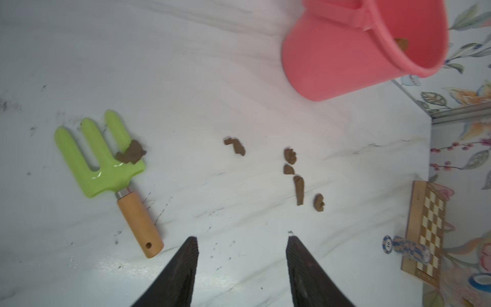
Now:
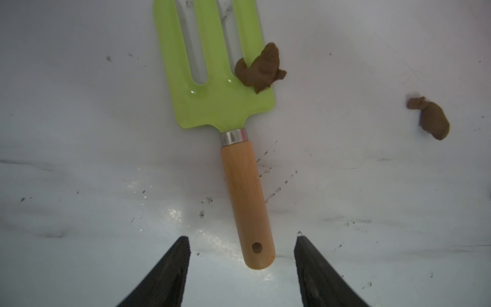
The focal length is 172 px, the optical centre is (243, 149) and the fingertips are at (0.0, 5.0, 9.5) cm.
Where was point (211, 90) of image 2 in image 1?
[102, 172]
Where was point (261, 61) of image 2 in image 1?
[130, 149]
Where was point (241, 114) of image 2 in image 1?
[125, 178]
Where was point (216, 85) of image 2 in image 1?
[105, 168]
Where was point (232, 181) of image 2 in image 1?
[126, 217]
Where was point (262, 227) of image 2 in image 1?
[150, 234]
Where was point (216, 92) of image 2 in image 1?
[106, 171]
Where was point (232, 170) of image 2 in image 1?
[126, 210]
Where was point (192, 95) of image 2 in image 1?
[91, 178]
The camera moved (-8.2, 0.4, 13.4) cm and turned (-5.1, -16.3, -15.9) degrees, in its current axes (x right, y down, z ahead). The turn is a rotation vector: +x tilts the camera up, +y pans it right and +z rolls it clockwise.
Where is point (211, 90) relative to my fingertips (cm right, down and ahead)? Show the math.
Same point in image 1: (102, 172)
Lens distortion: small
With the camera's turn undone = (102, 172) rotated by (5.1, 16.3, 15.9) degrees = (171, 127)
Disparity in x = 171 - 211 = -40 px
Pixels from centre = 171 - 243 = -72 px
Depth = (focal length · move right - pixels from centre · move ahead) / disparity = (172 · (-8.2) - (-72) · 13.4) / (-40) = (-1410.4 - (-964.8)) / (-40) = -445.6 / (-40) = 11.1 cm
Right of the camera ≈ -2.1 cm
Down from the camera ≈ -3.6 cm
From the fingertips = (right, down, depth) - fingertips = (-2.1, -3.6, 11.1) - (0.0, 5.0, 9.5) = (-2.1, -8.6, 1.6) cm
If I closed now, would that point be between the fingertips? no
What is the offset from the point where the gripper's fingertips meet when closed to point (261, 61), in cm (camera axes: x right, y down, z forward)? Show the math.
Same point in image 1: (130, 149)
Lens distortion: small
With the camera's turn undone = (130, 149) rotated by (5.1, 16.3, 15.9) degrees = (195, 114)
Disparity in x = 195 - 261 = -66 px
Pixels from centre = 195 - 243 = -48 px
Depth = (focal length · move right - pixels from centre · move ahead) / disparity = (172 · (-8.2) - (-48) · 13.4) / (-66) = (-1410.4 - (-643.2)) / (-66) = -767.2 / (-66) = 11.6 cm
Right of the camera ≈ 1.3 cm
Down from the camera ≈ -5.6 cm
From the fingertips = (right, down, depth) - fingertips = (1.3, -5.6, 11.6) - (0.0, 5.0, 9.5) = (1.3, -10.6, 2.1) cm
If I closed now, would that point be between the fingertips? no
